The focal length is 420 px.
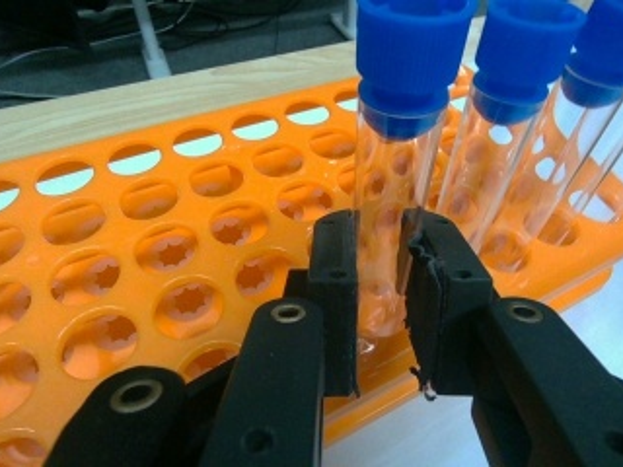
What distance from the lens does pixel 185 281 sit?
12.1 centimetres

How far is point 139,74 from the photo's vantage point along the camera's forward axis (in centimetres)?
149.3

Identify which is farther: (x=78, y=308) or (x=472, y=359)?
(x=78, y=308)

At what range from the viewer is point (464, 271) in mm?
74

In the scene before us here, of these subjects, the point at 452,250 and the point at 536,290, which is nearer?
the point at 452,250

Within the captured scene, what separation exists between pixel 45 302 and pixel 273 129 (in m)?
0.099

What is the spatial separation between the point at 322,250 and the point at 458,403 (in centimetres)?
9.6

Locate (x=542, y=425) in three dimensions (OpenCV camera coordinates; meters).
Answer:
(0.028, 0.023, 0.050)

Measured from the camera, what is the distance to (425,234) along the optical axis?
84 millimetres

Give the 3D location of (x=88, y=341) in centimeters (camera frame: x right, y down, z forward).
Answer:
(-5.9, 2.9, 11.5)

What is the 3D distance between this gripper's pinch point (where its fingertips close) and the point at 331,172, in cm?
4.8

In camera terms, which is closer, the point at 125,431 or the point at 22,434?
the point at 125,431

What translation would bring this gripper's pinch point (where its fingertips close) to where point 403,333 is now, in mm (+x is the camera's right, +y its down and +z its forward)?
(4, 15, -18)

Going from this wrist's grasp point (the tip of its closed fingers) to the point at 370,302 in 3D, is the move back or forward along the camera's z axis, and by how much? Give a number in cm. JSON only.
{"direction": "back", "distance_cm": 2.4}

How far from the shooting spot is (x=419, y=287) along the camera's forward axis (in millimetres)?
80

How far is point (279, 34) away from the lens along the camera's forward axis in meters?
1.702

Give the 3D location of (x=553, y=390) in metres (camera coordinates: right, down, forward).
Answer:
(0.031, 0.020, 0.051)

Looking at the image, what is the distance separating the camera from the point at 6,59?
153.8cm

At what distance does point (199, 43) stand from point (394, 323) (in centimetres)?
176.8

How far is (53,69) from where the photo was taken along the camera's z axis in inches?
59.38

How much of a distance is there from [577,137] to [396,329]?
6.0cm

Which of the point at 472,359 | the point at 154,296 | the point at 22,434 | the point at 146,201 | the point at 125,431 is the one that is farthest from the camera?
the point at 146,201

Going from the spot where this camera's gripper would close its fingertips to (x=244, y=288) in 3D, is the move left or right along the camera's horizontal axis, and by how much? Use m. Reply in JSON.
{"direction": "left", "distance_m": 0.037}

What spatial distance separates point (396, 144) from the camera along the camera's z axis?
62mm

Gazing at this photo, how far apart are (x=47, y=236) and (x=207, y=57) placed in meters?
1.607

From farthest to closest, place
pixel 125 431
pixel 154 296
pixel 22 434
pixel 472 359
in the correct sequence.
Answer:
pixel 154 296, pixel 22 434, pixel 472 359, pixel 125 431

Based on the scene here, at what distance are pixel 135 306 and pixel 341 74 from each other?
26.5 cm
